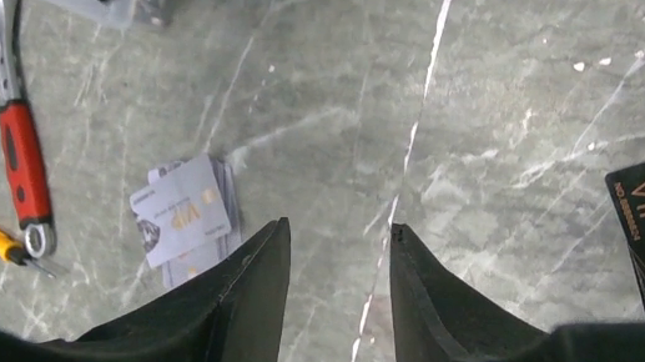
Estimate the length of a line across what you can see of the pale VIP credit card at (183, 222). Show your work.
True size: about 5.4 cm
Opposite edges: (163, 176), (195, 248)
Size in the image = sqrt((195 - 163)^2 + (248 - 176)^2) = 79 px
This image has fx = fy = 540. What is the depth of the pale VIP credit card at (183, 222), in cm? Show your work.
Distance from the camera = focal length * true size / size in the image = 540 * 5.4 / 79 = 36.9 cm
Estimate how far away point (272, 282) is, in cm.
11.8
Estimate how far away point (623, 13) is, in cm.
22.9
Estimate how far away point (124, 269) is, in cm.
40.9
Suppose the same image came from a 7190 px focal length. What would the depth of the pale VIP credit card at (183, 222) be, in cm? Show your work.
Distance from the camera = focal length * true size / size in the image = 7190 * 5.4 / 79 = 491.5 cm
